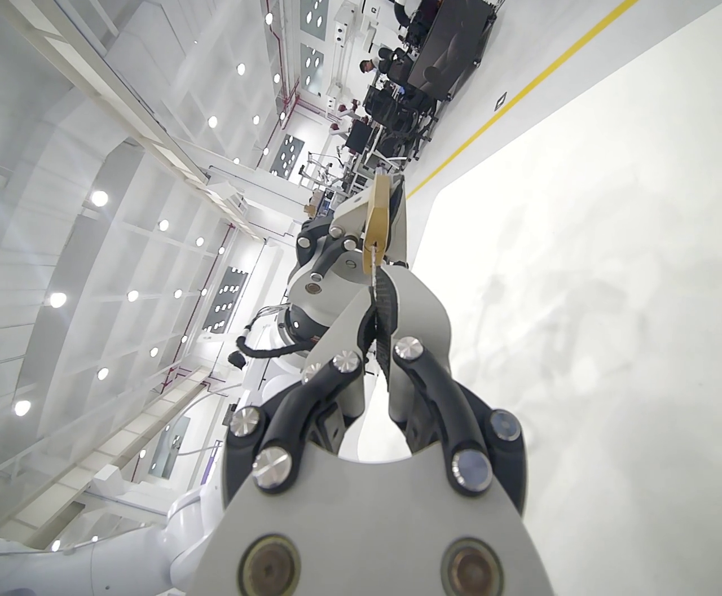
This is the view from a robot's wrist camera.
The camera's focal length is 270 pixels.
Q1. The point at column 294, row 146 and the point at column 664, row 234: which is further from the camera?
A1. The point at column 294, row 146.

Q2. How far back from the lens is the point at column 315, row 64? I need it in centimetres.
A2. Approximately 593 cm.

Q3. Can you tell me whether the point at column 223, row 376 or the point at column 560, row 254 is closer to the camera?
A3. The point at column 560, row 254.

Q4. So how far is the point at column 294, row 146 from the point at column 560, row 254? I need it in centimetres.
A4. Approximately 706 cm.

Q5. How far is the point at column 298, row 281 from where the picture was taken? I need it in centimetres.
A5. Approximately 19 cm.

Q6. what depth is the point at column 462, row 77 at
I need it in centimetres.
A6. Approximately 346 cm.

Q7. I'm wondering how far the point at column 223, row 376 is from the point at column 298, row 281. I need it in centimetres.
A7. Approximately 662 cm.

